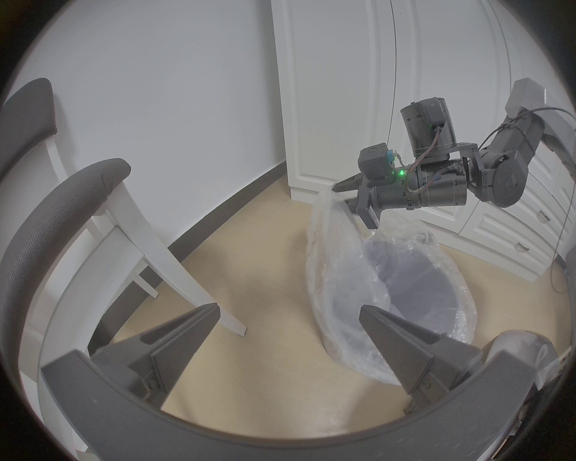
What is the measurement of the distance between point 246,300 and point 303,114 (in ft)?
2.19

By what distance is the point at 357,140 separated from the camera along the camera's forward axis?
46.3 cm

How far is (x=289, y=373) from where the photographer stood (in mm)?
282

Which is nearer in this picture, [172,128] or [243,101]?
[172,128]

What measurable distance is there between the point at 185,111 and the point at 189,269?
0.57 meters

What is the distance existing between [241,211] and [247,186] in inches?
5.30

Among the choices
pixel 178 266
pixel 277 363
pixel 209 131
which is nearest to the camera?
pixel 178 266

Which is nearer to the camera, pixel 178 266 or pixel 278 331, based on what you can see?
pixel 178 266

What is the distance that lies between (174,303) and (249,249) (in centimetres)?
33.4

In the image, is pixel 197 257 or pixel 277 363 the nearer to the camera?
pixel 277 363

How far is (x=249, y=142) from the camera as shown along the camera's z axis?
705 mm

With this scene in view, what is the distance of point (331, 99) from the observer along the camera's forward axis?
40.9cm

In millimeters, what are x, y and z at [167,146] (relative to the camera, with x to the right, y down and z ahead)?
(-392, -274, 386)

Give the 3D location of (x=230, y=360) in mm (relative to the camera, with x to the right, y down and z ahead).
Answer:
(-145, 326, 306)

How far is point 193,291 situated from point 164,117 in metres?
0.53

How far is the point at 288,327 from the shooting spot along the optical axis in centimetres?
37.0

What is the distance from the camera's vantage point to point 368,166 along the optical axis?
19.1cm

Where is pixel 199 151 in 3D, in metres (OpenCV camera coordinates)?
(-0.332, -0.301, 0.498)

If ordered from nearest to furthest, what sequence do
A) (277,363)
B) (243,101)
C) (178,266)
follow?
(178,266)
(277,363)
(243,101)

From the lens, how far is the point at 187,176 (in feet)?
1.61

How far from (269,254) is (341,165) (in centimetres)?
43.6

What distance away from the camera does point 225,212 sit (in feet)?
2.33

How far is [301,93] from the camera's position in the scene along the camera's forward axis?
43.7 centimetres
